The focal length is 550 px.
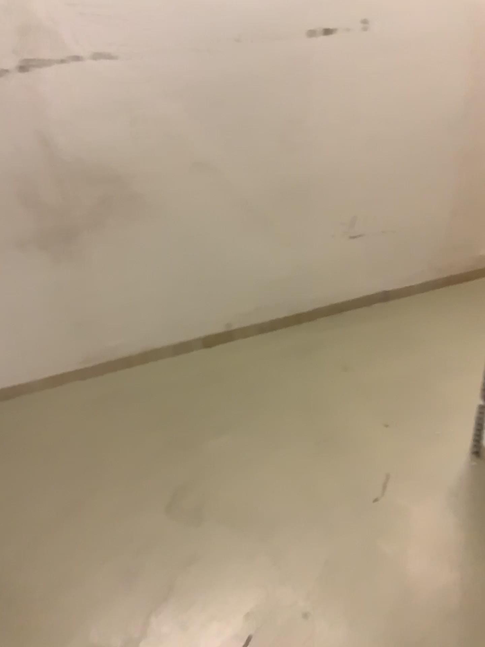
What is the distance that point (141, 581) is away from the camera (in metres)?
1.62

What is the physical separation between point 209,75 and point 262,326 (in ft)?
3.97

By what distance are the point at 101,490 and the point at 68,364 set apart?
0.75 meters

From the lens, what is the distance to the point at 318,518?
176 centimetres

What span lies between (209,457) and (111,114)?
53.9 inches

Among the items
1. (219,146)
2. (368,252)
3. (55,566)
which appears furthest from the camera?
(368,252)

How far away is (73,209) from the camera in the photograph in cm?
222

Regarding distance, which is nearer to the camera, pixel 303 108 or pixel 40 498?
pixel 40 498

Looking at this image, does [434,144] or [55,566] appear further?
[434,144]

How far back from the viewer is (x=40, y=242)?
2.23 metres

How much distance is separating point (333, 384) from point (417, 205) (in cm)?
110

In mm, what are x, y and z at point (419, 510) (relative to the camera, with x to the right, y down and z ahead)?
(566, 617, 1737)

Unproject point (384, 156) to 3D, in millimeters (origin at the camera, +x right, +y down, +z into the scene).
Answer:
(685, -767, 2623)

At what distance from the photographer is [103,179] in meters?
2.21

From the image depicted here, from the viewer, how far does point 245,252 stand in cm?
259

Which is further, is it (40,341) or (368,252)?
(368,252)

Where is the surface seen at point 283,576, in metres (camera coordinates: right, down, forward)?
(0.12, 0.76, 1.59)

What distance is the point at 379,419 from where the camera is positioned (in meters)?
2.14

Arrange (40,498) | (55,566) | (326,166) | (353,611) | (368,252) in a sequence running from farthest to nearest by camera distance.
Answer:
(368,252) > (326,166) > (40,498) > (55,566) > (353,611)

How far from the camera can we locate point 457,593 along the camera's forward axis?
1492 mm

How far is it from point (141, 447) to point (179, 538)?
481 mm

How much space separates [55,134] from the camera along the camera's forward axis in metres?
2.07

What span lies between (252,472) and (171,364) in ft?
2.73
